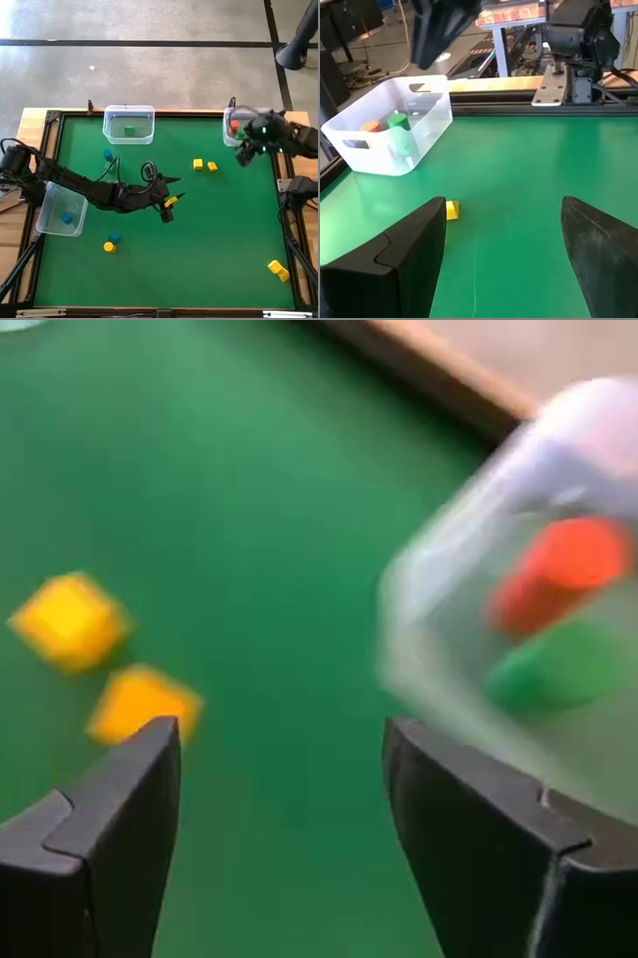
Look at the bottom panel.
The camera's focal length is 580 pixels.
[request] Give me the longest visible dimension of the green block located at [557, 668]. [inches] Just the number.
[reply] 2.4
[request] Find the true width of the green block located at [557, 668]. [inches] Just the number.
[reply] 1.5
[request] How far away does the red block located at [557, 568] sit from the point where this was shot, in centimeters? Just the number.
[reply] 21.6
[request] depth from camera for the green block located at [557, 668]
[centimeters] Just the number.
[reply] 25.1
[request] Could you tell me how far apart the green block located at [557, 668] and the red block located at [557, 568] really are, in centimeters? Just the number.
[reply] 5.6
